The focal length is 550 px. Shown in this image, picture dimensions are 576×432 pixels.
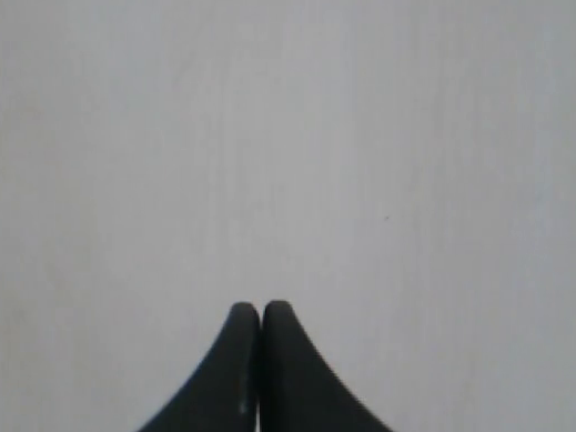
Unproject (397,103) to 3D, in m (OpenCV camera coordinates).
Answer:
(0.034, -0.035, 0.172)

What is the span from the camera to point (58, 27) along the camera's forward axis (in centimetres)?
14.2

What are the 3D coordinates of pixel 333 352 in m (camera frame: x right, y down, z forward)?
(0.015, 0.046, 0.188)

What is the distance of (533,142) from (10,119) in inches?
6.40

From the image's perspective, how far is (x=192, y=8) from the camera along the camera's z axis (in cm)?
15.0

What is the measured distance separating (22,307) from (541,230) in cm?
17.1

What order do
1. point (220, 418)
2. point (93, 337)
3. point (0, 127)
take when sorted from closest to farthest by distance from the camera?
point (220, 418) → point (0, 127) → point (93, 337)

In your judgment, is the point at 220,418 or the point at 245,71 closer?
the point at 220,418

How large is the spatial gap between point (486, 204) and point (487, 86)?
39 mm

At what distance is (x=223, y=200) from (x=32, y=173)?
0.177ft

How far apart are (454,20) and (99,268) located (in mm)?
132

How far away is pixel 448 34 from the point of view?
0.171 m

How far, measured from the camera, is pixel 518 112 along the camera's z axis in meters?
0.183

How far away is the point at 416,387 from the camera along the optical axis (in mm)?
200

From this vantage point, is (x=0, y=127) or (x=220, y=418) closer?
(x=220, y=418)

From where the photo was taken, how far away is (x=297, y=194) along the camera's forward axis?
0.560 ft

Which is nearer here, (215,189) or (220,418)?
(220,418)

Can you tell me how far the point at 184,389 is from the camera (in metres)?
0.082

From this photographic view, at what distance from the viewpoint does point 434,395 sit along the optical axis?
20.3cm

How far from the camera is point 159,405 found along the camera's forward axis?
0.580 feet

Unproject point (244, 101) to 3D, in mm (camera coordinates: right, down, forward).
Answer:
(-13, -34, 160)

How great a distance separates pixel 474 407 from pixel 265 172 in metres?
0.120

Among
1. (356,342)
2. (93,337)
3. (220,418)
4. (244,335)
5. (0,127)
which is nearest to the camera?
(220,418)
